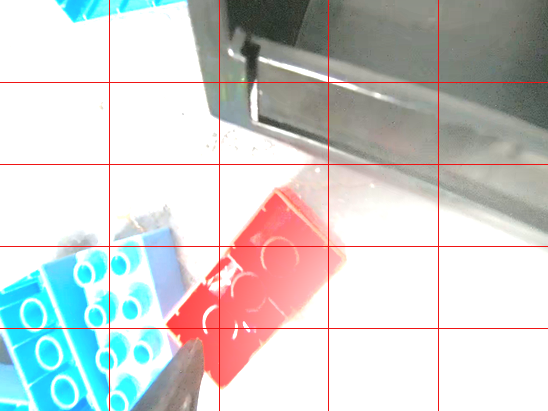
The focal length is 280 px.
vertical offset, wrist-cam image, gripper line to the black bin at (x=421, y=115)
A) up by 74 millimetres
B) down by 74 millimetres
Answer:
A
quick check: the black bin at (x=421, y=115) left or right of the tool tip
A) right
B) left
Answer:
A
